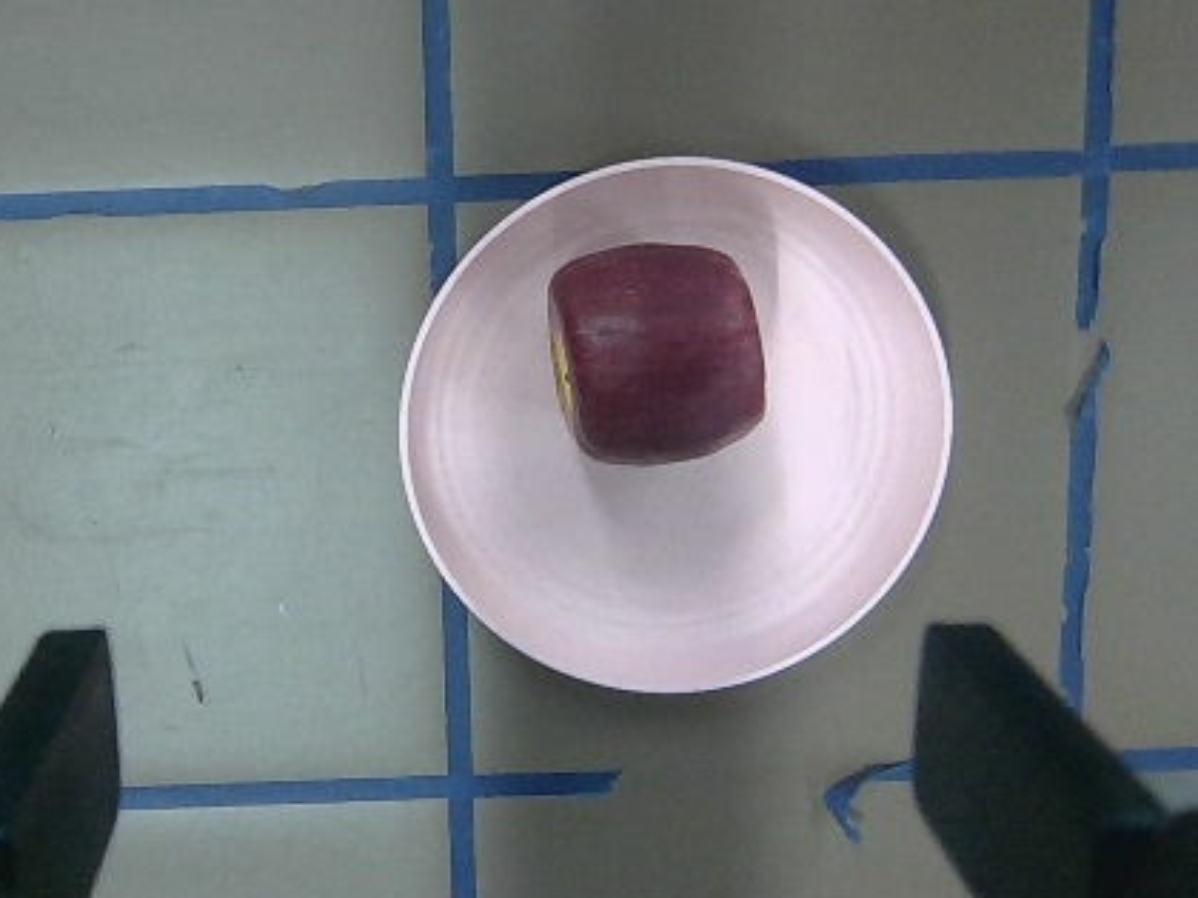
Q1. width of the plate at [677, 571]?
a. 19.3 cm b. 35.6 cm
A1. a

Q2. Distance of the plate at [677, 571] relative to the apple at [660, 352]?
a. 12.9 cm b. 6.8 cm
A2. a

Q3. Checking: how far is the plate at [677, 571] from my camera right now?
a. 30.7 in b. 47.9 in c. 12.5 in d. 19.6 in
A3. d

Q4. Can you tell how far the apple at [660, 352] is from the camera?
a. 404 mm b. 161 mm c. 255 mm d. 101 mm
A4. a

